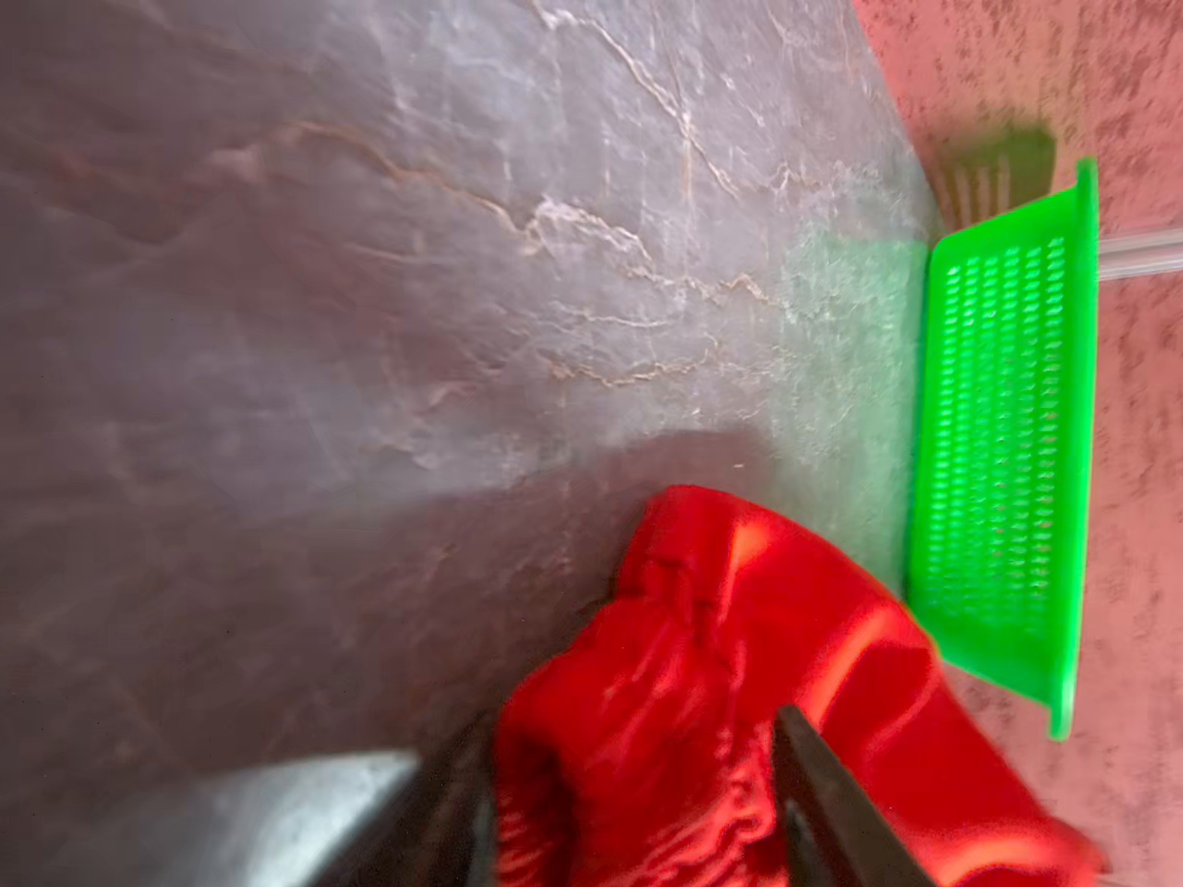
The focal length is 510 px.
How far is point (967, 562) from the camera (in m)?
0.35
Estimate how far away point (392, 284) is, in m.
0.08
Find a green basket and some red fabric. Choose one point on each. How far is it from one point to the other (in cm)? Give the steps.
Green basket: at (1006, 407), depth: about 34.5 cm
Red fabric: at (626, 748), depth: about 8.3 cm
Offset across the image: about 26.3 cm
Depth offset = 34.5 - 8.3 = 26.2 cm
Distance = sqrt(offset across the image^2 + depth offset^2) = sqrt(26.3^2 + 26.2^2) = 37.1 cm
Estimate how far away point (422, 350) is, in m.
0.09
